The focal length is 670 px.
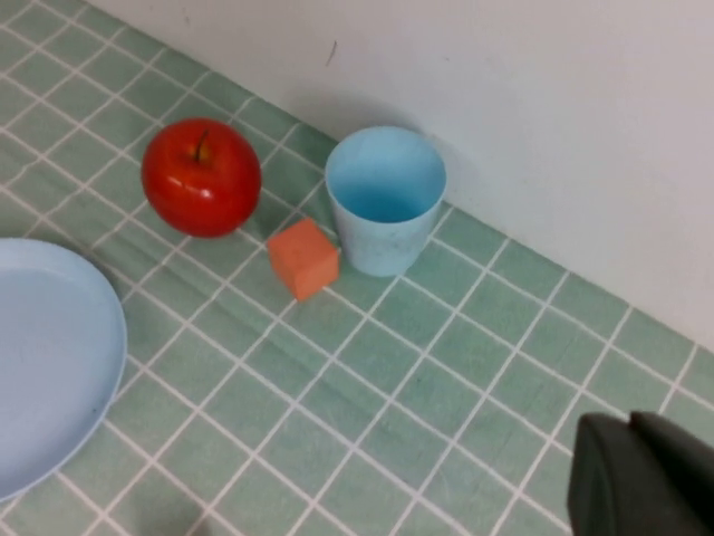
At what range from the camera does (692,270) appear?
0.439 metres

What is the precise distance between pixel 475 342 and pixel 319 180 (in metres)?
0.185

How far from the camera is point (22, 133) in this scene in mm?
576

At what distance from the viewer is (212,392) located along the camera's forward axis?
18.24 inches

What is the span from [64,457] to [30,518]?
1.66 inches

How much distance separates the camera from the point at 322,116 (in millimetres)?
554

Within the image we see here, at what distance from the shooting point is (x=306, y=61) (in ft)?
1.677

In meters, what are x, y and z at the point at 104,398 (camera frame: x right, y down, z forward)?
(-0.161, 0.081, 0.447)

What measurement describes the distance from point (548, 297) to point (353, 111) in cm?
20.6

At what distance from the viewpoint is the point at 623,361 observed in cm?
48.3

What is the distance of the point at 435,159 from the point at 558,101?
9.7cm

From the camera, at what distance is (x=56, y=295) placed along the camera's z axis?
1.616 feet

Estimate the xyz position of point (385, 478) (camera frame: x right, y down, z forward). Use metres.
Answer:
(0.024, 0.131, 0.437)

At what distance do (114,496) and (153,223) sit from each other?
8.22 inches

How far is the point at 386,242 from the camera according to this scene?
0.454 m

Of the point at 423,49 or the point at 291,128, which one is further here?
the point at 291,128

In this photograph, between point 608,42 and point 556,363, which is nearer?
point 608,42

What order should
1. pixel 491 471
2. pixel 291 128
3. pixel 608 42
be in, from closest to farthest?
pixel 608 42 < pixel 491 471 < pixel 291 128

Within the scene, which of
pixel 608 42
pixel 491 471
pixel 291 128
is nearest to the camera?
pixel 608 42

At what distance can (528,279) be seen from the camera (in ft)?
1.684

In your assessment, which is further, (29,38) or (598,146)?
(29,38)

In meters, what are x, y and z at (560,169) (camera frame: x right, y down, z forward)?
(0.138, -0.069, 0.439)

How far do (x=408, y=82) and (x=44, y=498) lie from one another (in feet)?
1.177
